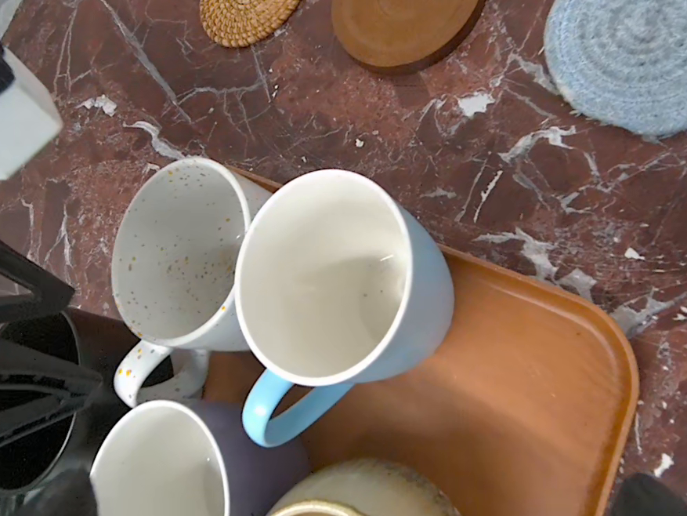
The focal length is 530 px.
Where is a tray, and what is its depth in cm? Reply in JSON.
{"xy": [509, 419], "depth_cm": 26.6}
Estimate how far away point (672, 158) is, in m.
0.270
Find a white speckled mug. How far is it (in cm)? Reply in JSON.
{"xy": [186, 220], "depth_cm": 31.6}
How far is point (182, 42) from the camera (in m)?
0.462
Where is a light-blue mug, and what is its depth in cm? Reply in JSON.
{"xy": [342, 270], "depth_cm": 26.3}
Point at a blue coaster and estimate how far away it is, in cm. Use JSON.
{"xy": [656, 30], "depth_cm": 28.5}
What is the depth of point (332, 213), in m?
0.242
